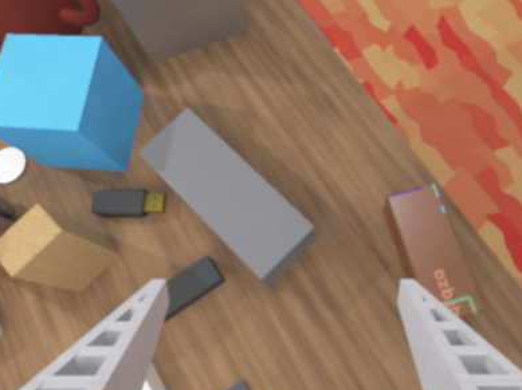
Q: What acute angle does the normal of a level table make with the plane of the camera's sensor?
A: 69°
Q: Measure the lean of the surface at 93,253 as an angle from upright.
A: 0°
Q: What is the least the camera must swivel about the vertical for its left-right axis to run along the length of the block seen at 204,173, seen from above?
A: 47°
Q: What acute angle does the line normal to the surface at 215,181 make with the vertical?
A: 0°
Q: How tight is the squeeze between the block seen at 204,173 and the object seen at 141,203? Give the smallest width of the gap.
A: 0.006 m
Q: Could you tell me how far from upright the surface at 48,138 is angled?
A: 0°
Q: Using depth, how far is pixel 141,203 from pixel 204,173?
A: 0.050 m
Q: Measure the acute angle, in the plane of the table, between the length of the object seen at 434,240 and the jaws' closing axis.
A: 75°
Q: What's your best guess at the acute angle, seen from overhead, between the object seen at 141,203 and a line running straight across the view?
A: 2°
